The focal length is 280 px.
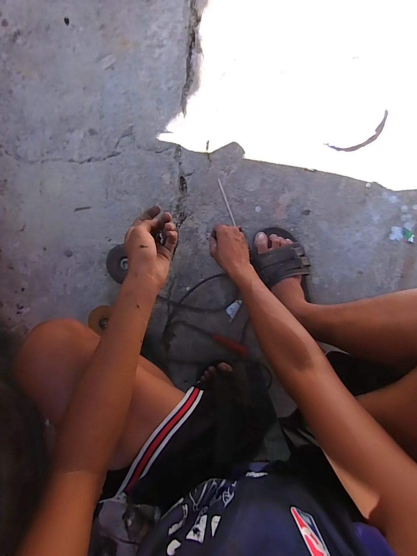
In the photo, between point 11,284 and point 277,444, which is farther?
point 11,284

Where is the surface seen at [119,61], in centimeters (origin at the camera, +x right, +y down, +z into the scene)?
(-19.7, -48.1, 62.7)

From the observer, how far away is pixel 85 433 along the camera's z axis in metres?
0.330

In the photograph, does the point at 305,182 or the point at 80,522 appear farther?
the point at 305,182

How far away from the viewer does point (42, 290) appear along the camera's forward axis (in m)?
0.710

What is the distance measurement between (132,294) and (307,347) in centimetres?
25.8

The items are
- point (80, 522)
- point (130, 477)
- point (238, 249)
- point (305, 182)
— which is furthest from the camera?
point (305, 182)

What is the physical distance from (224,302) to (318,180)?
1.189 ft

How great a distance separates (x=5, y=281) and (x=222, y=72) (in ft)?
2.340

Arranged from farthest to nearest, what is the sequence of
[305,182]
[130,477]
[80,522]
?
[305,182] > [130,477] > [80,522]

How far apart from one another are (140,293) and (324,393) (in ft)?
0.871

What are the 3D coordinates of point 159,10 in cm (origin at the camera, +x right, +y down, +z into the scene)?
(-10.5, -57.6, 60.7)

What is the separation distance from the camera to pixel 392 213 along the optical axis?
0.682m

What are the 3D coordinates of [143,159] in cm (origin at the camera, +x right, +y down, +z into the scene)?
(-15.3, -27.8, 66.2)

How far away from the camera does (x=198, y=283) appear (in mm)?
698

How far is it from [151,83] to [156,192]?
23.5cm

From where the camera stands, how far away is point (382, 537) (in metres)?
0.211

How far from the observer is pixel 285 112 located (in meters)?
0.648

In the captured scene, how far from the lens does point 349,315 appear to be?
43.1cm

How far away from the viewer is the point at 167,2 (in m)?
0.604

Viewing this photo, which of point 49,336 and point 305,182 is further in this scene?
point 305,182

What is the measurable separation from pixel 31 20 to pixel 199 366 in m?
0.880

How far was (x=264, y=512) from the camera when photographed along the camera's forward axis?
0.255 meters
